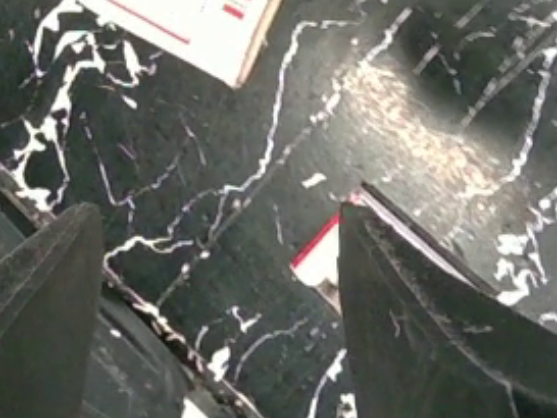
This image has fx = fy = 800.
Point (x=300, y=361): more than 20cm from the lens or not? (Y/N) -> Y.
